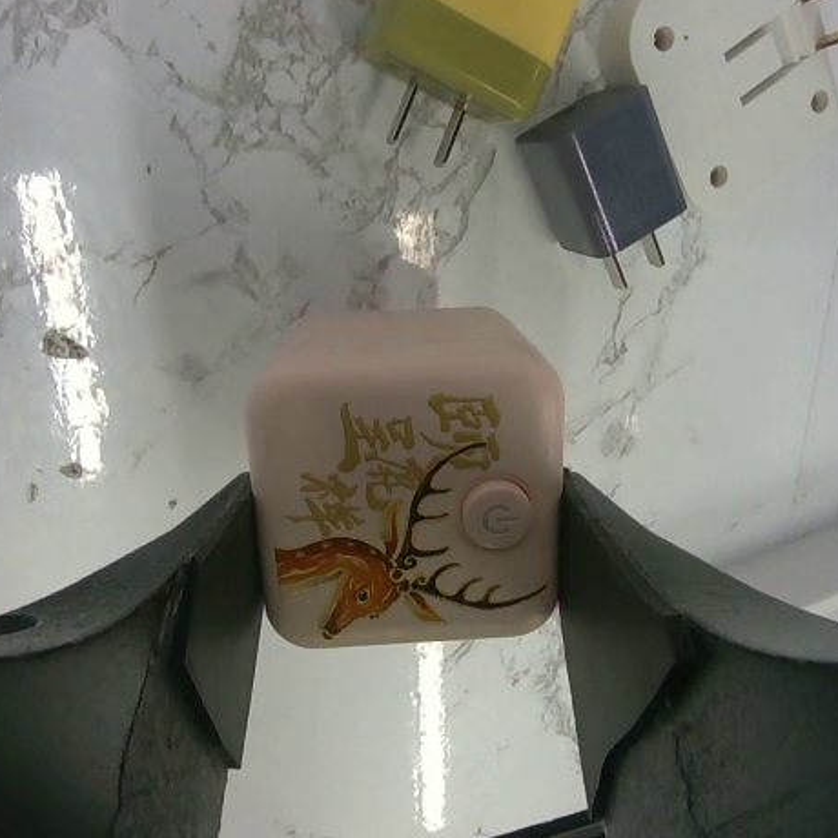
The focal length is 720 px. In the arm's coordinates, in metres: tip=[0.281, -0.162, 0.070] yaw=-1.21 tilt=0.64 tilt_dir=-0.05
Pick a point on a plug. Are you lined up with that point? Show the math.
Plug: at (596, 159)
Spot straight below the gripper: (414, 492)
Error right in the picture ≈ 0.054 m
Error up in the picture ≈ 0.067 m
Picture right, in the arm's axes = (cos(yaw), sin(yaw)) = (cos(-1.21), sin(-1.21)) = (0.353, -0.936)
Picture up, in the arm's axes = (-sin(yaw), cos(yaw)) = (0.936, 0.353)
Move = error right × picture right + error up × picture up = 0.054 × (0.353, -0.936) + 0.067 × (0.936, 0.353) = (0.082, -0.027) m
Goal = tip + move = (0.281, -0.162) + (0.082, -0.027) = (0.363, -0.189) m
Distance to move = √(0.082² + (-0.027)²) = 0.086 m
Lined up (within 0.02 m)? 0.086 ≥ 0.02, so no
